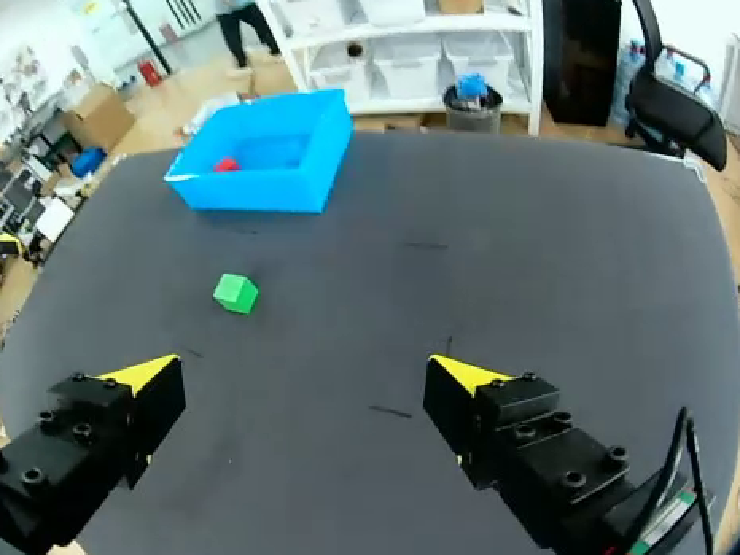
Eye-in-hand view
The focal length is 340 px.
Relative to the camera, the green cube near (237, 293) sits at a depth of 310 millimetres.
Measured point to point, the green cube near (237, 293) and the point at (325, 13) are 1307 millimetres apart.
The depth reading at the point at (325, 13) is 1047 millimetres.
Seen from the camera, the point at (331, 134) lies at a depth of 373 millimetres.
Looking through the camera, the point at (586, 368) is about 232 millimetres away.
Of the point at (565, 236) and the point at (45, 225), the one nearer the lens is the point at (565, 236).
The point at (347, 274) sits 330 millimetres from the camera.
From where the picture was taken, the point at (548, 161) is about 346 millimetres away.
